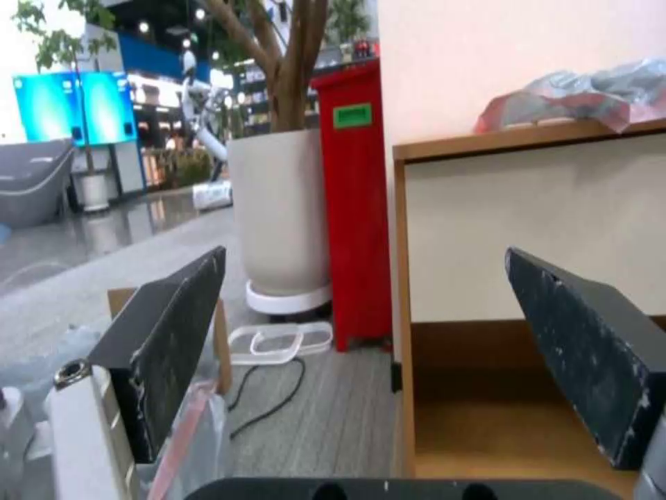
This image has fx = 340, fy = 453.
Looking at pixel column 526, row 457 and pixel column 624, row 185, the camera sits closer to pixel column 624, row 185.
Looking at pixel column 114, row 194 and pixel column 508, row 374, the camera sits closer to pixel column 508, row 374.
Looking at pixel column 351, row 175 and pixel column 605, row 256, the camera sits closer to pixel column 605, row 256.
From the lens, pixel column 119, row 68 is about 5.349 metres away.
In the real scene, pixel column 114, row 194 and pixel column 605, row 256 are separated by 6.295 metres, point to point.
